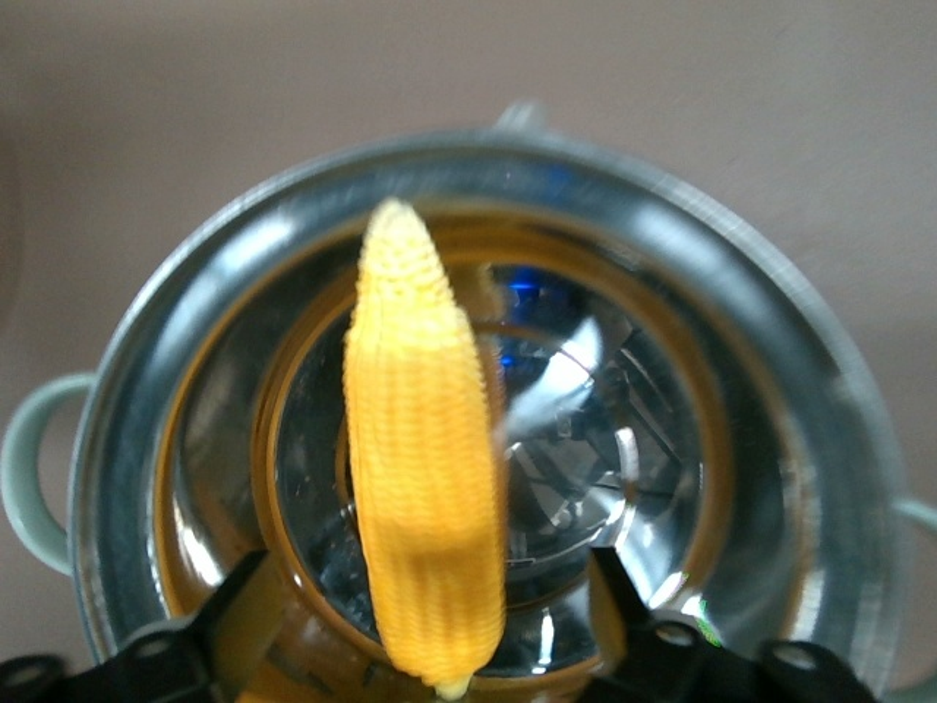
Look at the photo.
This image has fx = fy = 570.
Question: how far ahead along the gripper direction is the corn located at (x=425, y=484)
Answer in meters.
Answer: Around 0.006 m to go.

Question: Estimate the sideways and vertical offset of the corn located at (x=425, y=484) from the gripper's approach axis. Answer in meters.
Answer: Move 0.003 m left and 0.021 m up.

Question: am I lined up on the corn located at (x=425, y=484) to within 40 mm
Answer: yes

